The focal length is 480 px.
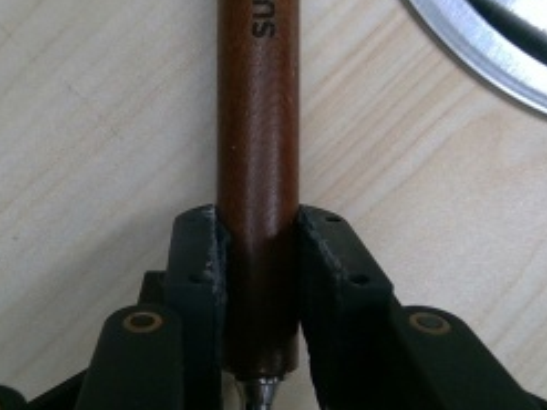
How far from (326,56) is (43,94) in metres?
0.070

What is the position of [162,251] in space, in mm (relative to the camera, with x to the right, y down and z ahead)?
(-27, 11, 112)

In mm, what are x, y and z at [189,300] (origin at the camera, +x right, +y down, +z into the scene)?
(-13, 14, 71)

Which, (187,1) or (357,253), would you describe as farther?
(187,1)

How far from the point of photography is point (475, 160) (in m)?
0.125

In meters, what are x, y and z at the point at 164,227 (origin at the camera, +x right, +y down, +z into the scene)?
(-0.026, 0.005, 0.113)

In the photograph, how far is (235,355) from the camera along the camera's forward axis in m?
0.087

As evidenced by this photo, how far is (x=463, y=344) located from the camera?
0.069 meters

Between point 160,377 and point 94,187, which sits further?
point 94,187

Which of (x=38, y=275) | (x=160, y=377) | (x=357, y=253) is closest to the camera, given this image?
(x=160, y=377)

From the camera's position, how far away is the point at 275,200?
89 millimetres

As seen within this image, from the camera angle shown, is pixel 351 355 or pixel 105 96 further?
pixel 105 96

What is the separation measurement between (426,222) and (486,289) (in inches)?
0.85

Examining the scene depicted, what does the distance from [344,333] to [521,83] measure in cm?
8.6

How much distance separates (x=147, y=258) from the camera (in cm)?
11.1

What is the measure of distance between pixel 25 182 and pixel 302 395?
83mm

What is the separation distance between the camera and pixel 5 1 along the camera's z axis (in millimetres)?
111

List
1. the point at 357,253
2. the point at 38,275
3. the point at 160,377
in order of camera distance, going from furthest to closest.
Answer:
1. the point at 38,275
2. the point at 357,253
3. the point at 160,377

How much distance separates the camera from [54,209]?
0.358 ft

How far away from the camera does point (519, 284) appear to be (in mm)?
124

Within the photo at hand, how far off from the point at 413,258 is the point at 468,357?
0.055 m

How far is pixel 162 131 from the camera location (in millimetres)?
115
